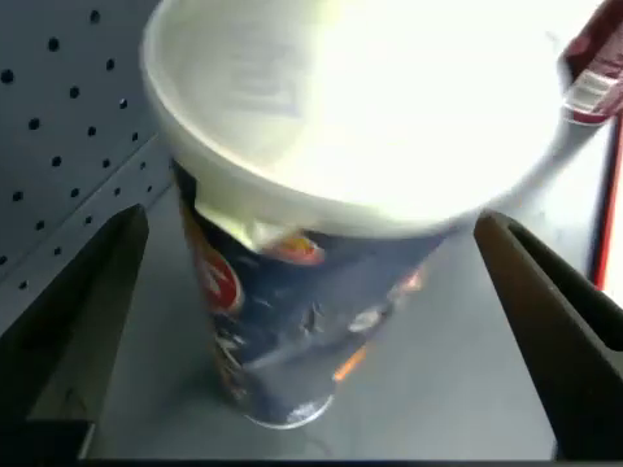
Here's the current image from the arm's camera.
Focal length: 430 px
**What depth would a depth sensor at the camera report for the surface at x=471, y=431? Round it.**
9 inches

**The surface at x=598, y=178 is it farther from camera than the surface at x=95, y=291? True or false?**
True

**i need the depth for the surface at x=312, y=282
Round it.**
4 inches

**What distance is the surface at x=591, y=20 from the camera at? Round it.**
14 inches

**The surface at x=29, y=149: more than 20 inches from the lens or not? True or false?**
False

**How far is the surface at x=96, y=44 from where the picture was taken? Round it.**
8 inches

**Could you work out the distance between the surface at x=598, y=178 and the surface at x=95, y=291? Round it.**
15 inches

